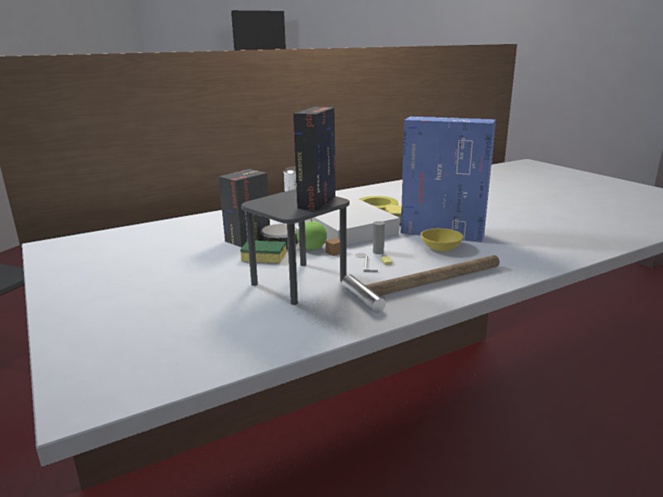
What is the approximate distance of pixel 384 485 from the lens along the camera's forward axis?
5.331 ft

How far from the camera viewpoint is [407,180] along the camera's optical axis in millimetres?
1195

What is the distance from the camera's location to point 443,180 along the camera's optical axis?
1.165m

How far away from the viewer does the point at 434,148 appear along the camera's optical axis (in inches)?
45.16

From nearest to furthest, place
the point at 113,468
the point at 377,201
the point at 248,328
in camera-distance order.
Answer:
1. the point at 248,328
2. the point at 377,201
3. the point at 113,468

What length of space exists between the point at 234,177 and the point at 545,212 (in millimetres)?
812

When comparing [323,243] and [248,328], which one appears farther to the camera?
[323,243]

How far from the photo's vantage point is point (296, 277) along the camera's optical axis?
0.901 meters

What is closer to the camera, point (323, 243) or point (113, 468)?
point (323, 243)

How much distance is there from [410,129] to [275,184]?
59.1cm

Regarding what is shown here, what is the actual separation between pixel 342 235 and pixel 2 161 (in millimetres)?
870

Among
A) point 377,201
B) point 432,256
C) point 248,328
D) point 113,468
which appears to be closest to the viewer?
point 248,328

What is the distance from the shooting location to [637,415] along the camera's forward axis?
1.909 metres

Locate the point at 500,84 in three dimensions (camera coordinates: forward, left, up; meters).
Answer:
(1.963, -0.634, 0.615)

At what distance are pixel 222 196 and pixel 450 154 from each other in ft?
1.669

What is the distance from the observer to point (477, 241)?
1184 mm

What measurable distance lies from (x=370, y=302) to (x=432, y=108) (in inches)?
45.48

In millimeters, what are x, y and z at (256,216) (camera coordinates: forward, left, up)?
(1187, 170, 72)

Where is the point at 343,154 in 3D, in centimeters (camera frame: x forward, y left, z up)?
(171.6, -3.9, 30.7)

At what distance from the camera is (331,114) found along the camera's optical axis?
2.969 feet

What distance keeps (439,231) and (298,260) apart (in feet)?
1.081

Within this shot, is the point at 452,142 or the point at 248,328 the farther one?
the point at 452,142

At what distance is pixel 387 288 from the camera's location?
93.4cm
